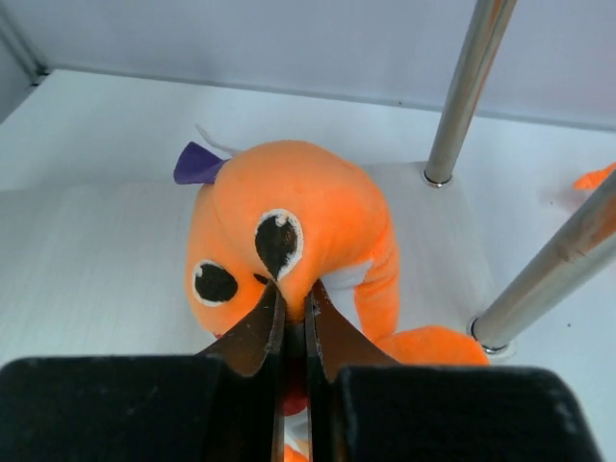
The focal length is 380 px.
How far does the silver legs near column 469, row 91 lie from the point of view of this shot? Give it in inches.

10.6 in.

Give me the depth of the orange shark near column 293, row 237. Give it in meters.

0.119 m.

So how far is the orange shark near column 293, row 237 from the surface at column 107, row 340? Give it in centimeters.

24.1 cm.

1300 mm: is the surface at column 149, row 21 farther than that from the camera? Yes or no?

No.

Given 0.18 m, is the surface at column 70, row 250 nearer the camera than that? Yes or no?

No.

